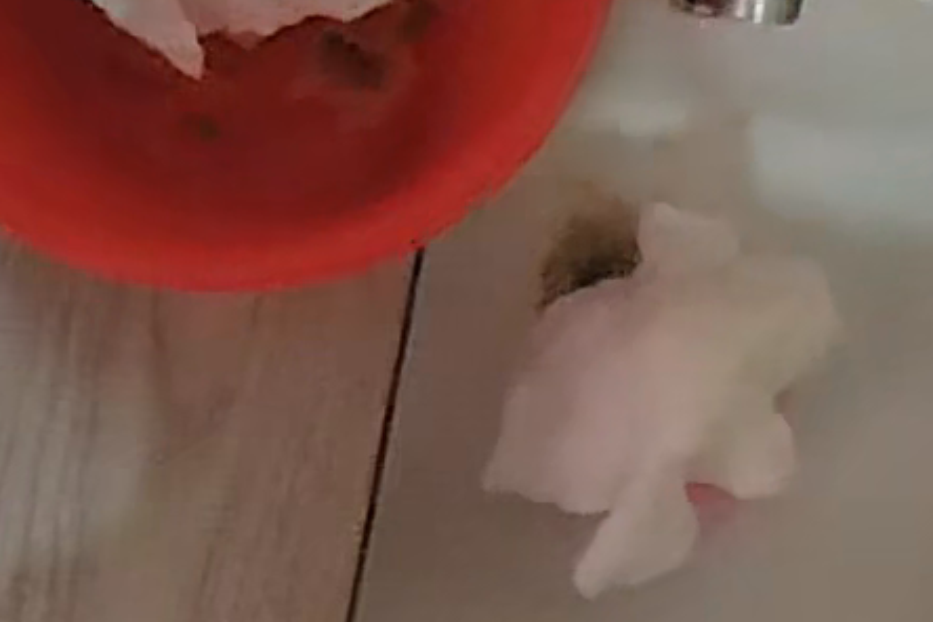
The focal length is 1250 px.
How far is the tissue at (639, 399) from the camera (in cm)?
43.7
